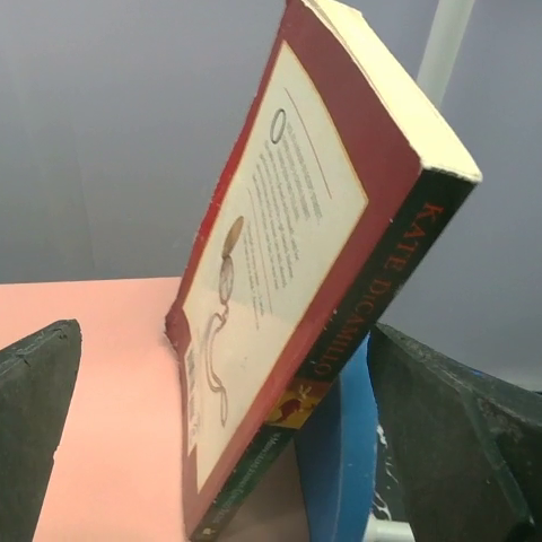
Query: Where is the book near 349,177 left-right relative to the gripper fingers, and how far, in millimetres? Use a full sentence.
Result: The horizontal offset in the image from the tool tip to the book near 349,177 is 33 millimetres to the right.
Query: How far should the end effector advance along its axis to be level with the book near 349,177, in millimetres? Use a full sentence.
Result: Measured along the approach axis, the fingertips are short of the book near 349,177 by 17 millimetres.
